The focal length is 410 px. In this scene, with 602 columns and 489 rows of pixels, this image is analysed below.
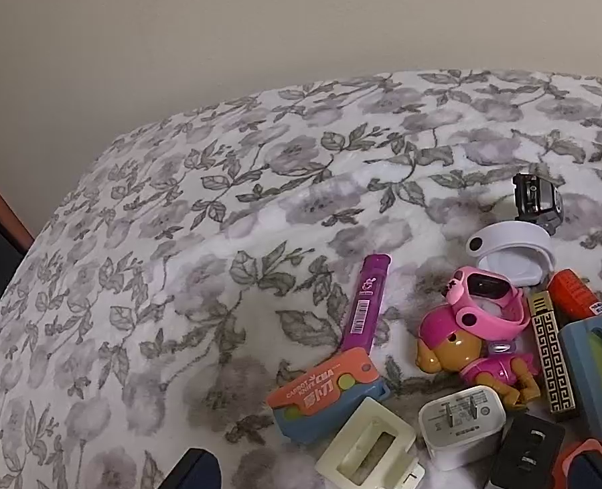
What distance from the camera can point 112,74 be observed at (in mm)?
745

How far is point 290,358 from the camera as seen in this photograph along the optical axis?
0.29 metres

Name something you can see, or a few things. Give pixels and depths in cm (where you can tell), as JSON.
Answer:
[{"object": "grey-blue case", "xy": [598, 374], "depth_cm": 17.0}, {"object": "white band", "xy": [511, 250]}, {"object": "pink watch", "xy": [491, 304]}, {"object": "cream clip", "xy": [370, 459], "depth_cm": 19.9}, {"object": "white charger", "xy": [462, 426], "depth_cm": 17.2}, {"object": "purple pen", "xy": [368, 304], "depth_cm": 27.9}]

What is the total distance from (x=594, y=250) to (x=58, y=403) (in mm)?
512

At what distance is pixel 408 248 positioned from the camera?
31.5 centimetres

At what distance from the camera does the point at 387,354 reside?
10.21 inches

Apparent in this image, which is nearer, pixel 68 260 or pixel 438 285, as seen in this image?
pixel 438 285

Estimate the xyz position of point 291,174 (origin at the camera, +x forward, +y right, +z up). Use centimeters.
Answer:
(44.5, -1.2, 7.6)

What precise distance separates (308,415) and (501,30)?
52.5 centimetres

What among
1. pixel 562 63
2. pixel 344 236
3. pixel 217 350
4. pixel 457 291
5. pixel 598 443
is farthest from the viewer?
pixel 562 63

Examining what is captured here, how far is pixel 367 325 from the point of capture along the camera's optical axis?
0.27 m

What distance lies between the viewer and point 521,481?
5.36 inches

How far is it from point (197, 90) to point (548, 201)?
0.65m

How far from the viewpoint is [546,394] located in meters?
0.20

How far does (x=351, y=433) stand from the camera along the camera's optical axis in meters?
0.20

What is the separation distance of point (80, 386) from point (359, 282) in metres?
0.29

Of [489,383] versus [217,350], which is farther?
[217,350]

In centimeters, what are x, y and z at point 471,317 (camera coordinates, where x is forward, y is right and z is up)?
(21.2, 9.4, -3.9)
